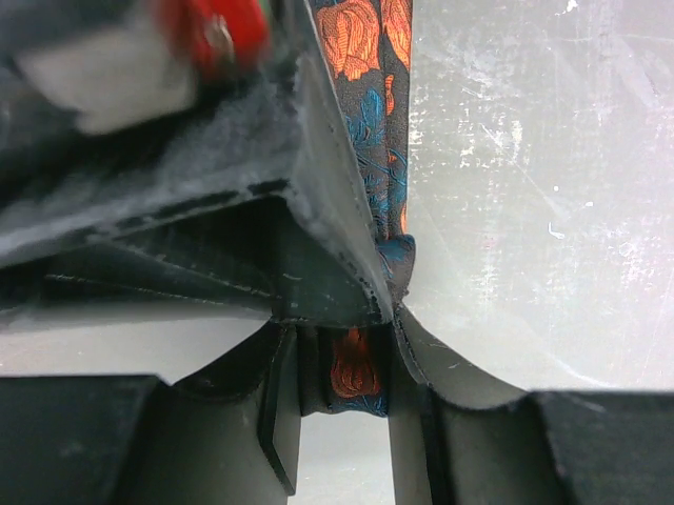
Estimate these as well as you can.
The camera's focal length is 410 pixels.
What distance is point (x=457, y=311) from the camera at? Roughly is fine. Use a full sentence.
Relative to the camera, point (x=457, y=311) sits at a depth of 0.16 meters.
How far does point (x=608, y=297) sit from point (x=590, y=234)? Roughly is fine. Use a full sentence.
The straight-line distance between point (x=590, y=234) and point (x=608, y=297) is 0.03 meters.
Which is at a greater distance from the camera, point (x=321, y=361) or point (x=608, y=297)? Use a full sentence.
Measured from the camera, the farther of point (x=321, y=361) and point (x=608, y=297) is point (x=608, y=297).
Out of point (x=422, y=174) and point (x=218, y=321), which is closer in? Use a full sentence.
Out of point (x=422, y=174) and point (x=218, y=321), closest to the camera is point (x=422, y=174).
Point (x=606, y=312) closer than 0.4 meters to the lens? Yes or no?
Yes
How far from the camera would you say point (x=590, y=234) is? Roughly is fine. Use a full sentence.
The image puts point (x=590, y=234) at a depth of 0.15 meters.
